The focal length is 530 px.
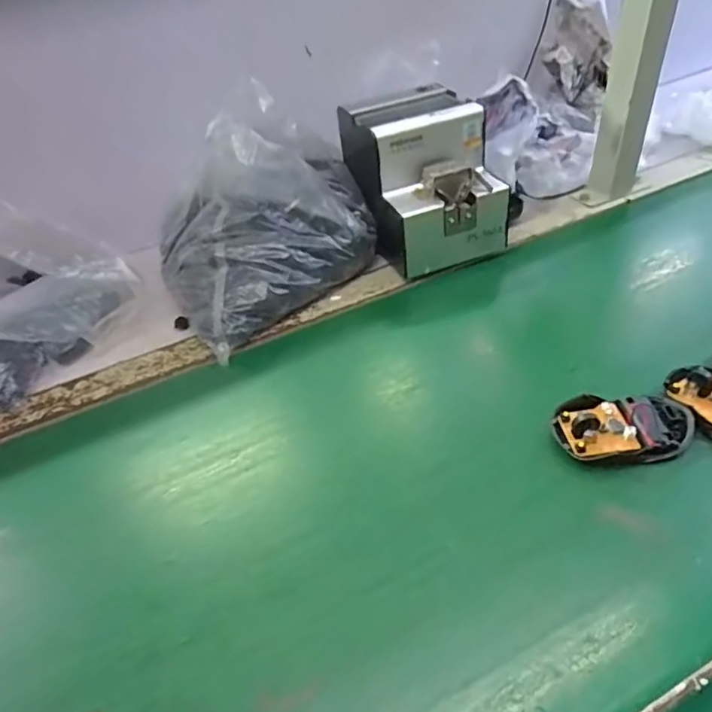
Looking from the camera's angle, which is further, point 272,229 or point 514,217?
point 514,217

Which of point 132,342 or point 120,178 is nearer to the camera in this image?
point 132,342

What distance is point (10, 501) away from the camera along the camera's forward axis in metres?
0.424

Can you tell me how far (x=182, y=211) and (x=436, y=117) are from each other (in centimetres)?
29.3

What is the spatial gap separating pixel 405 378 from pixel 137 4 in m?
0.466

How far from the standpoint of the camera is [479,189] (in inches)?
21.86

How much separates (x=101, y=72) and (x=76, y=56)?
0.154 ft

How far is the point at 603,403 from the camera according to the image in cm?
41.8

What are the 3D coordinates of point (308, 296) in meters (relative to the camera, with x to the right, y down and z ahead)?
(-0.050, -0.063, 0.558)

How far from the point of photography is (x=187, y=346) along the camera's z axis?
54.1 centimetres

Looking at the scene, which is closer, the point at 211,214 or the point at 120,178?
the point at 211,214

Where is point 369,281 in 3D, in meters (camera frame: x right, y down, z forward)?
(0.015, -0.082, 0.589)

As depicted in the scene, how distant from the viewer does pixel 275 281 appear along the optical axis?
0.541m

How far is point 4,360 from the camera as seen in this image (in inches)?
19.64

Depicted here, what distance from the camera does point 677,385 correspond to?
420mm

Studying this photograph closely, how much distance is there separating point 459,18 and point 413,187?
329 millimetres

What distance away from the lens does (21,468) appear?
1.464 ft

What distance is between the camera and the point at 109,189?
0.605 metres

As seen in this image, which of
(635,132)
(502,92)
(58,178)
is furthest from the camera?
(502,92)

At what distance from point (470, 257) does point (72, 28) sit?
1.403ft

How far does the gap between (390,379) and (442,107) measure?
30.9 cm

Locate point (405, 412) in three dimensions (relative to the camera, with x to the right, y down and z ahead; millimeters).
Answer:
(58, 67, 630)

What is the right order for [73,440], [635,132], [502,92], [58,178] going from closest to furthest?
[73,440]
[58,178]
[635,132]
[502,92]
